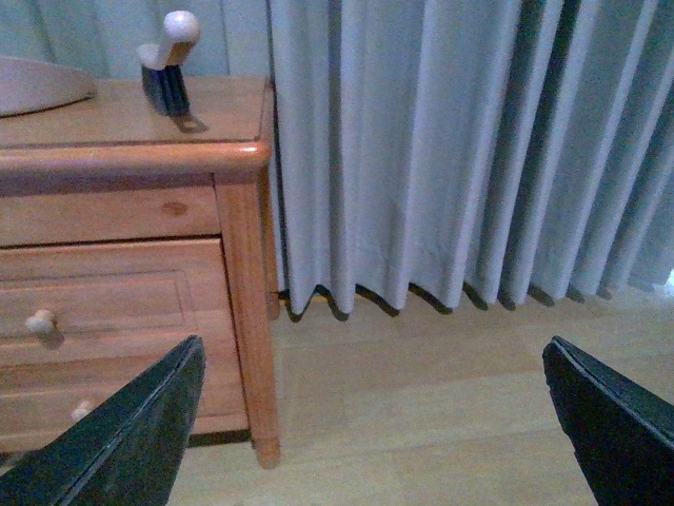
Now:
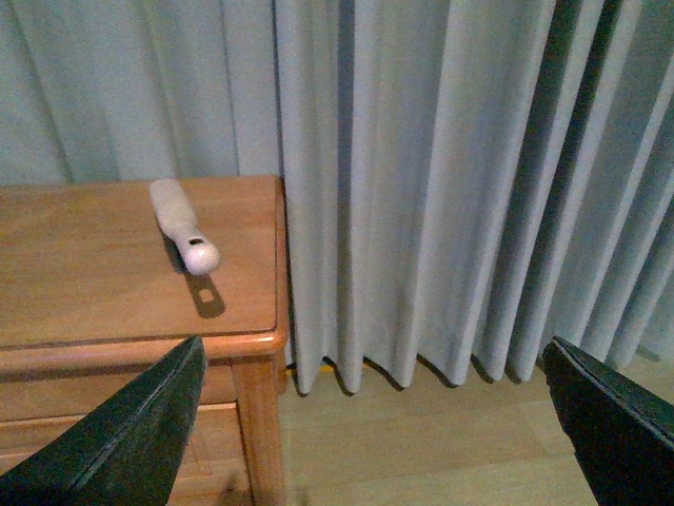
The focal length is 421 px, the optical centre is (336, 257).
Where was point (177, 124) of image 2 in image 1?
hidden
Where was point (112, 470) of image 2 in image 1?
on the gripper
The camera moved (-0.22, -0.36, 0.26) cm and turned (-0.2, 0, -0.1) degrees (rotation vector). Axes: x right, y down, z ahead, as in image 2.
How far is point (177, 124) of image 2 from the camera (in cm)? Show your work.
Match in image 1: hidden, so can't triangulate
Estimated depth ≈ 67.5 cm
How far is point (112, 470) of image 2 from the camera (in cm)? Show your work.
Match in image 1: it moves with the camera, so can't triangulate
Estimated depth ≈ 6.7 cm
